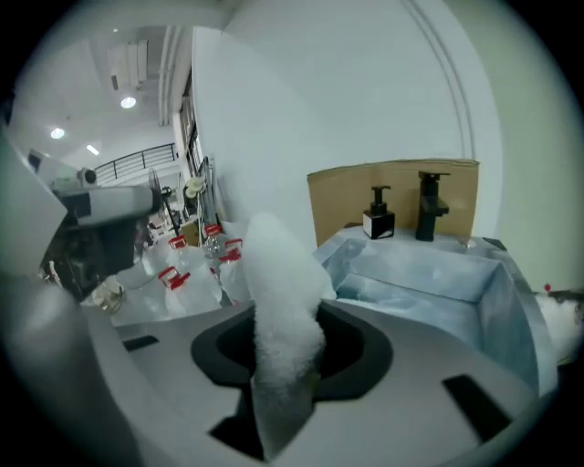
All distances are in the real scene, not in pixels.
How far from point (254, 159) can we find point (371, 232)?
2.722 feet

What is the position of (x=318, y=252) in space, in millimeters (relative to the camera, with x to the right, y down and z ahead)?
(70, 55, 351)

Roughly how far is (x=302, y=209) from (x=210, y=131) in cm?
145.1

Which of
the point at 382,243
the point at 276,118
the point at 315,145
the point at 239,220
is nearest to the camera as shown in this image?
the point at 382,243

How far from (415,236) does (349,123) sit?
42.2 cm

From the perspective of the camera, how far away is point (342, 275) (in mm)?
391

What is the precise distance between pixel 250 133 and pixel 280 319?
999 mm

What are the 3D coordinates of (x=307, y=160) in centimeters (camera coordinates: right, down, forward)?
(7.1, -31.2, 56.9)

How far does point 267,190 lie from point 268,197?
0.048 metres

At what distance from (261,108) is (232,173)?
647 millimetres

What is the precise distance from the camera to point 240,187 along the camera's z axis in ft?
3.602

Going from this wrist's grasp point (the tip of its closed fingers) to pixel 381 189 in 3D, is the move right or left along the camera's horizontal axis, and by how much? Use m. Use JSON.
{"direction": "right", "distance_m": 0.238}

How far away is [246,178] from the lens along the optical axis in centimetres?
97.7

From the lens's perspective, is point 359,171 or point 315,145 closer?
point 359,171

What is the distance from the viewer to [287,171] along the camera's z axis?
67.6cm

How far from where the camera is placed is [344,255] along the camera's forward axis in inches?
14.94

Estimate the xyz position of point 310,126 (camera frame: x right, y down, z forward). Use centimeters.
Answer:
(7.8, -43.7, 48.9)

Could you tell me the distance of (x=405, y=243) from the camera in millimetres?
290

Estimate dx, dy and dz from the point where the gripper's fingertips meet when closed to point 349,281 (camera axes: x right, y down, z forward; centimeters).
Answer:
(18.6, 10.2, 28.6)

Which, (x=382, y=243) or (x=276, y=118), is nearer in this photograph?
(x=382, y=243)

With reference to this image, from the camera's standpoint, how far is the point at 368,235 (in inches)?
14.37

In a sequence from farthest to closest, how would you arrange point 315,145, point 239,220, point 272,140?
point 239,220, point 272,140, point 315,145

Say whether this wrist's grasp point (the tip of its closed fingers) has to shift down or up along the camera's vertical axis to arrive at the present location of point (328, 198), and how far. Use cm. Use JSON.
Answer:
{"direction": "up", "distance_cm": 18.9}

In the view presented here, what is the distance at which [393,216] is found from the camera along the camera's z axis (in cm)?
31.1

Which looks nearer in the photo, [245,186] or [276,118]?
[276,118]

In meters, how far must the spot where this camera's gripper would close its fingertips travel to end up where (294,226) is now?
0.701

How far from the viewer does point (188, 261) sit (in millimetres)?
770
